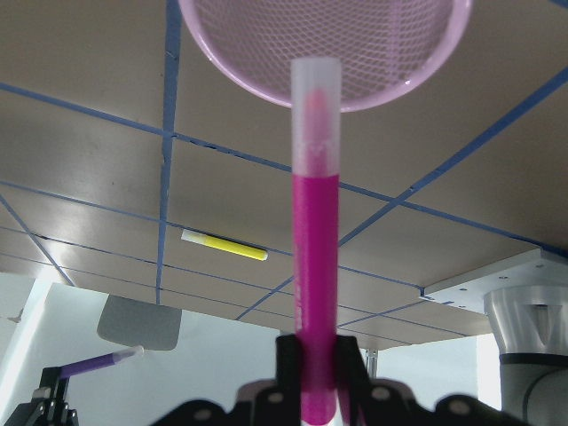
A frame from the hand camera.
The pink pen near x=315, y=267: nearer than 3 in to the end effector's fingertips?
Yep
